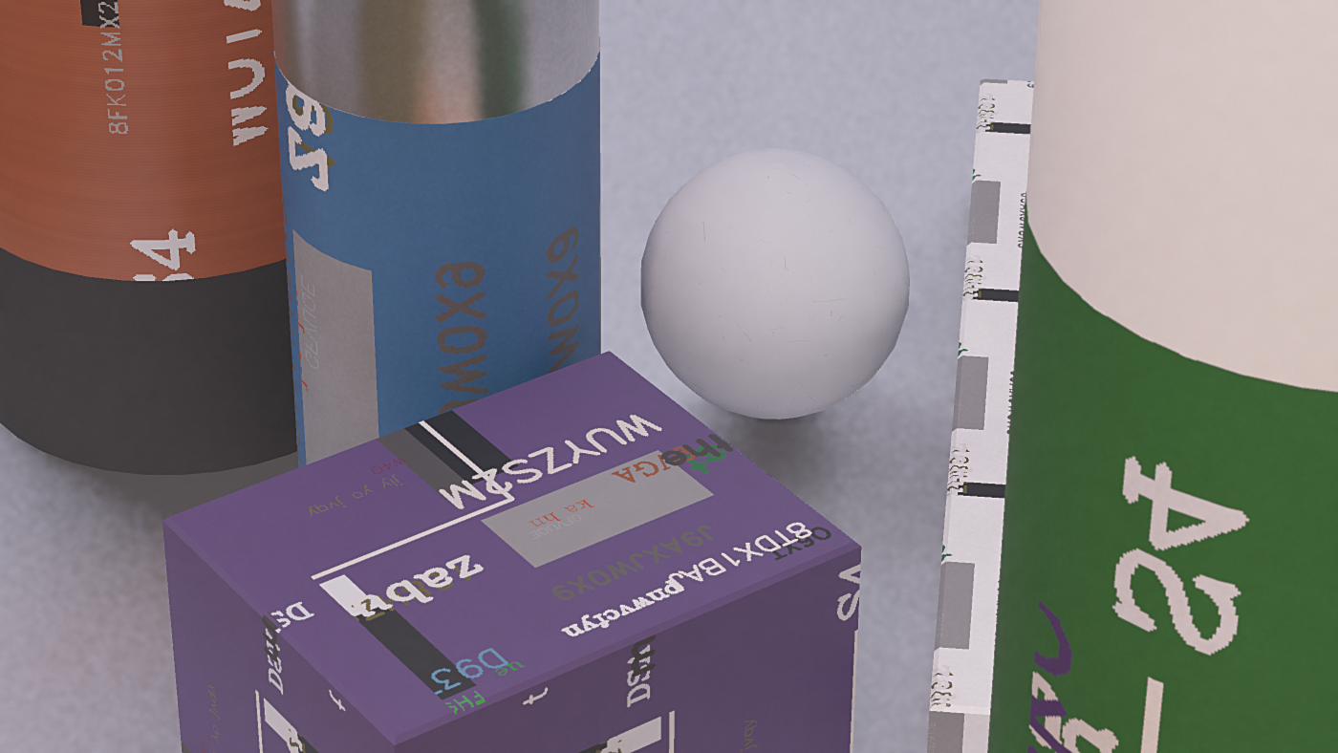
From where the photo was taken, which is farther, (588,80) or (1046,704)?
(588,80)

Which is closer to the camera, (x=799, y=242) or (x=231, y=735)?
(x=231, y=735)

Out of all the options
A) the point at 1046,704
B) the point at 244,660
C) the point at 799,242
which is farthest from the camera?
the point at 799,242

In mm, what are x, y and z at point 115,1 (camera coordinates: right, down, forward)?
(-89, -61, 596)

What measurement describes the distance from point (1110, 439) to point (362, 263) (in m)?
0.189

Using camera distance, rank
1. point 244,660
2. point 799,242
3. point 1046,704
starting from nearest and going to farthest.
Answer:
point 1046,704 → point 244,660 → point 799,242

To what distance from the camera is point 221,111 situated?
0.610m

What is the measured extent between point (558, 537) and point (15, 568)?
11.9 cm

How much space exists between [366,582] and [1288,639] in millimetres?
169

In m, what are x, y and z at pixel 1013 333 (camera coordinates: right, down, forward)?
(0.060, -0.008, 0.642)

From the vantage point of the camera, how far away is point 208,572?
0.547m

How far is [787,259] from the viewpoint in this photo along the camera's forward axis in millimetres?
632

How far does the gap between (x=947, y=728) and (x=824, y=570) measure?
0.032 m

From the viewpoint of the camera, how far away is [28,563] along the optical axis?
0.625m

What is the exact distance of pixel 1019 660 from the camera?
452 millimetres

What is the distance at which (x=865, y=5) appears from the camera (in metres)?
0.798

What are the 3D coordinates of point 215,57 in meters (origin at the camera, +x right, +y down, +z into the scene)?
(-0.074, -0.052, 0.605)

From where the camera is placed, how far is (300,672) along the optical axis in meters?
0.530

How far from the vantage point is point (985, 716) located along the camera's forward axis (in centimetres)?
55.4

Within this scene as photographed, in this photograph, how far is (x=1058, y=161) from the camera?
41.3cm

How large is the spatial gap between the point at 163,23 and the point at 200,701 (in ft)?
0.369

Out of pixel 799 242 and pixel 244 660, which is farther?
pixel 799 242

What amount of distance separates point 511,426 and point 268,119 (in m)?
0.077
